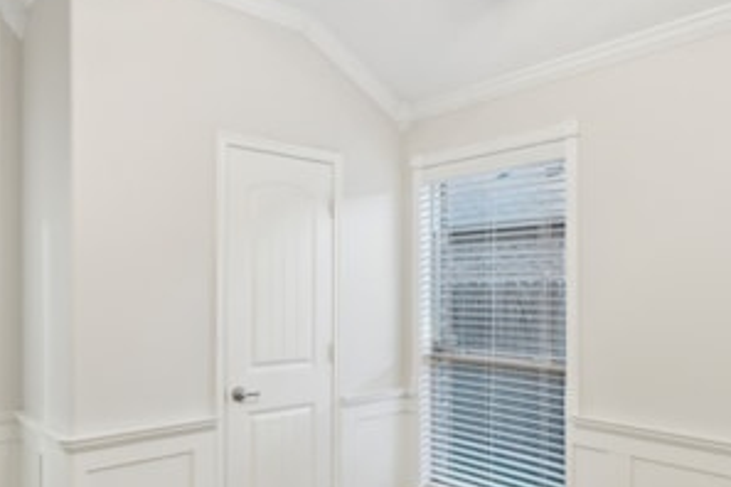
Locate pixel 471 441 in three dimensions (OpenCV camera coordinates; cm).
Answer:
(54, 103, 326)

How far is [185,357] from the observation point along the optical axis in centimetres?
267

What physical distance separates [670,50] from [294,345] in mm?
2035

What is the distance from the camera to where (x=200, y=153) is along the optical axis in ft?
9.13

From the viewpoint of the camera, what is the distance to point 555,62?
292cm

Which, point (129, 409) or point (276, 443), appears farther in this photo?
point (276, 443)

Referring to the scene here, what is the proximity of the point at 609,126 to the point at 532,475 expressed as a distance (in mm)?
1602

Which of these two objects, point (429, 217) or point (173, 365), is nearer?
point (173, 365)

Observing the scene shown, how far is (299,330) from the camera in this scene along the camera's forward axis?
3.10m

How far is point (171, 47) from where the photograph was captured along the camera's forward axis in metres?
2.73

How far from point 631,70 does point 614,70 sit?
0.07 m

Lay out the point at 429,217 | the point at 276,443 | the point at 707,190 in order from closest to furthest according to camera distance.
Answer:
the point at 707,190, the point at 276,443, the point at 429,217

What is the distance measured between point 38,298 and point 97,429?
66 cm

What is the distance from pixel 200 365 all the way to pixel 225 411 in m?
0.25

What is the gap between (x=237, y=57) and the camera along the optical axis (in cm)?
296

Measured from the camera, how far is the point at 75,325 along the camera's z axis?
7.77 ft

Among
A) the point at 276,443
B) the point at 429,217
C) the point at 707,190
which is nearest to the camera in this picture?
the point at 707,190

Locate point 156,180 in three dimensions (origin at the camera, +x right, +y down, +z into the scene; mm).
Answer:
(-856, -244, 2639)

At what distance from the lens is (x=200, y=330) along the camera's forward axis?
2724 mm

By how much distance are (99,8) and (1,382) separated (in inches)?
65.0

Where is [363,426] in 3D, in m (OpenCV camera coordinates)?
(-0.02, 0.98, 3.33)

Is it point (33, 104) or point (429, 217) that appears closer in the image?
point (33, 104)

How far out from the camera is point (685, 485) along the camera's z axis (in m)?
2.41
